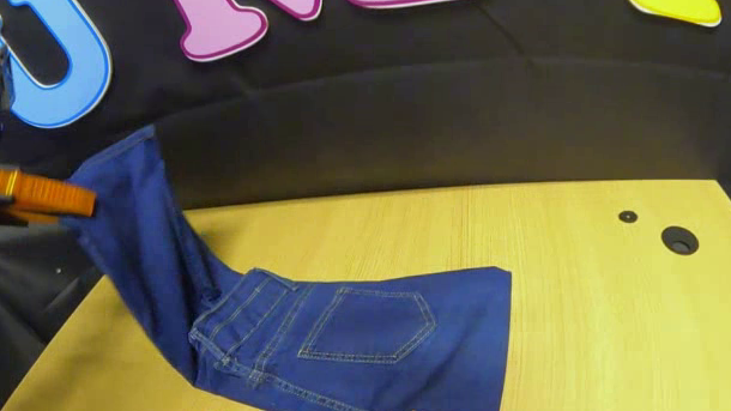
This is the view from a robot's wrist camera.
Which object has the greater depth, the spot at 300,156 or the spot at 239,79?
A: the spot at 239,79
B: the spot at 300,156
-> B
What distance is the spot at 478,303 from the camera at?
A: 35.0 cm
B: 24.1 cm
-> A
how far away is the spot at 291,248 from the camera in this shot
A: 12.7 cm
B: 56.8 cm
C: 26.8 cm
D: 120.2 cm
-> B
